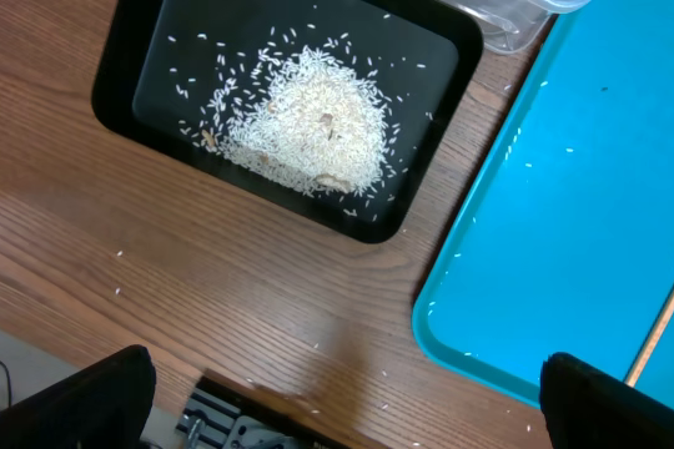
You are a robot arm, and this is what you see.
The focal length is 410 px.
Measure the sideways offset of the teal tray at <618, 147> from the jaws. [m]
0.222 m to the right
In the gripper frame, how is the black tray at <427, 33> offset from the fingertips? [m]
0.062 m to the right, 0.069 m up, 0.290 m forward
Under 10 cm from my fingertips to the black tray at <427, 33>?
no
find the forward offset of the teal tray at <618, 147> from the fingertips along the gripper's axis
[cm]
25.6 cm
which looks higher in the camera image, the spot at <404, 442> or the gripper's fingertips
the gripper's fingertips
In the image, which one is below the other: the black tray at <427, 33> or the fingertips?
the fingertips
